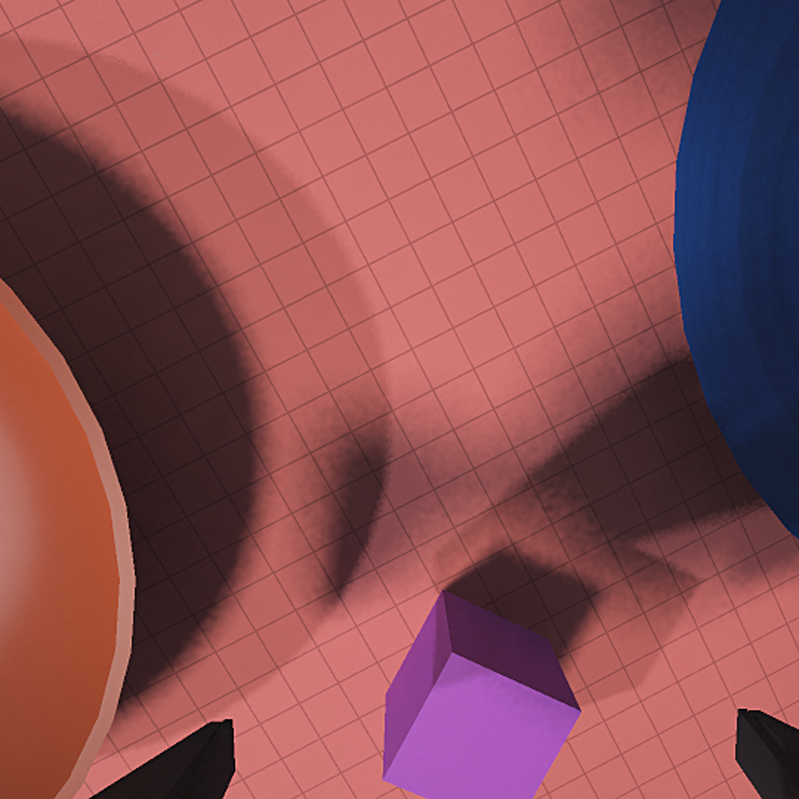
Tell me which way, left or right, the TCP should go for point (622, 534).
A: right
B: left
A
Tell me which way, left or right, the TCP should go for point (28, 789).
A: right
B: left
B
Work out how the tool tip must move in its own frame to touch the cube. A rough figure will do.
0 cm left, then 0 cm up, then 1 cm forward
